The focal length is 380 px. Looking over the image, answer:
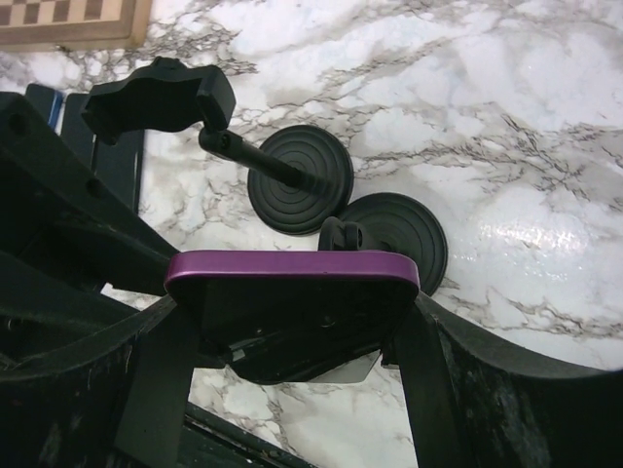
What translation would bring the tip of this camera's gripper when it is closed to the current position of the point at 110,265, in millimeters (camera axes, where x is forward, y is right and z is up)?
(28, -89, 6)

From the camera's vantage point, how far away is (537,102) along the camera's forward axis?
12.63 inches

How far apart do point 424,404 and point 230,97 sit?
170mm

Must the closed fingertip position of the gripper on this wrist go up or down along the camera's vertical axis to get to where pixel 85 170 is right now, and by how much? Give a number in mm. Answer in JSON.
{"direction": "up", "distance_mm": 46}

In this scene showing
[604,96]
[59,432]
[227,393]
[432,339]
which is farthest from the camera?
[227,393]

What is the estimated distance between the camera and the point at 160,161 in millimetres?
464

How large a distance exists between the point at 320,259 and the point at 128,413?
0.189 ft

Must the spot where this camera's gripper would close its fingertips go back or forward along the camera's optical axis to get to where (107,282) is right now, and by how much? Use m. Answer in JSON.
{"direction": "forward", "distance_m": 0.044}

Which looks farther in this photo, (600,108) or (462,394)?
(600,108)

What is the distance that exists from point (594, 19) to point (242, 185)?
1.143 ft

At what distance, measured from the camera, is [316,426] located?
1.225 ft

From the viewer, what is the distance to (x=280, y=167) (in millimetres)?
341

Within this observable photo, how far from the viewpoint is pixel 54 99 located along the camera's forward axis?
52.4 cm

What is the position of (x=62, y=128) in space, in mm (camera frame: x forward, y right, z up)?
(517, -344, 147)

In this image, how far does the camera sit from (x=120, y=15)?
18.47 inches

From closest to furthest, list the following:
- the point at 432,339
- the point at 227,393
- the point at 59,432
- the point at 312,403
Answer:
the point at 59,432, the point at 432,339, the point at 312,403, the point at 227,393

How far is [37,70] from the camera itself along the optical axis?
55.7 cm

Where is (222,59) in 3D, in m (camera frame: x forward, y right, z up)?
(0.440, -0.106, 0.204)

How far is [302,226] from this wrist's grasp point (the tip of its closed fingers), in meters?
0.230

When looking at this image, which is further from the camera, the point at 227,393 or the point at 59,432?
the point at 227,393

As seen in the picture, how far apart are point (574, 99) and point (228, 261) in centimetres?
34.0

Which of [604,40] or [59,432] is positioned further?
[604,40]

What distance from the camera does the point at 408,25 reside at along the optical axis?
14.35 inches

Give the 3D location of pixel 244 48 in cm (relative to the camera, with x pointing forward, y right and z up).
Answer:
(43.0, -7.8, 21.2)

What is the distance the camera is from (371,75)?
0.375 meters

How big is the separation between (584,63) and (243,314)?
13.82 inches

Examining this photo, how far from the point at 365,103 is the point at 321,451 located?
343mm
